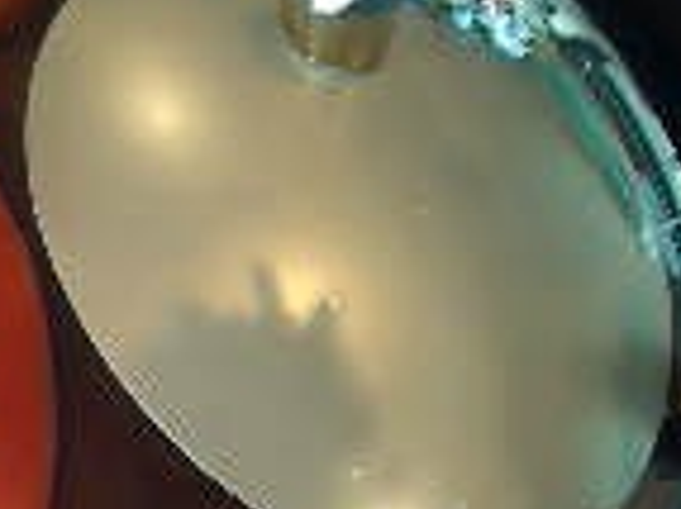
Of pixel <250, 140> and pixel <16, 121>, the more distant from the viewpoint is pixel <16, 121>.
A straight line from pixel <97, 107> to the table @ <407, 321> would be 335 mm long.
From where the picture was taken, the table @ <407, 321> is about 317 mm away.
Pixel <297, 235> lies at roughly 315 mm from the camera.
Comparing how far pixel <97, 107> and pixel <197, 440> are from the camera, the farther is pixel <97, 107>.
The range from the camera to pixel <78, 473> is 700 mm.
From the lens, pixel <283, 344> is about 284 mm away.
